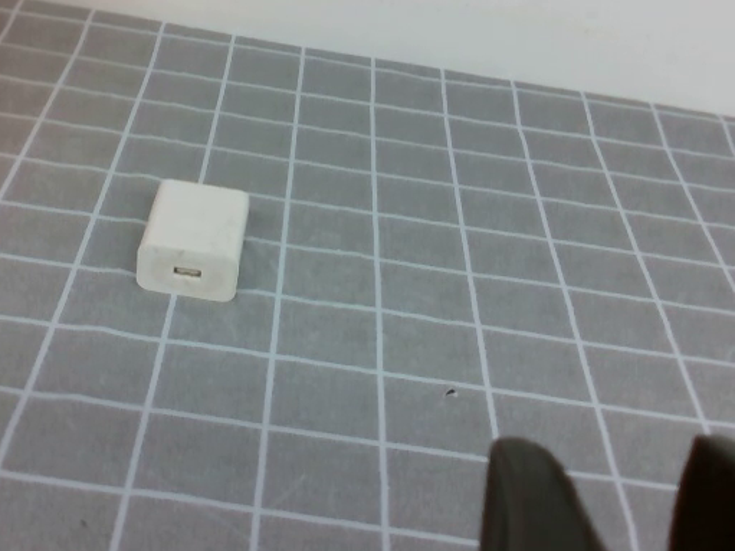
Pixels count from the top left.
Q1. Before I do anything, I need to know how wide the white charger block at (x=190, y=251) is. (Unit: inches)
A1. 1.7 in

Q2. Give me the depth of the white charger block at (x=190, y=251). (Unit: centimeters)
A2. 38.7 cm

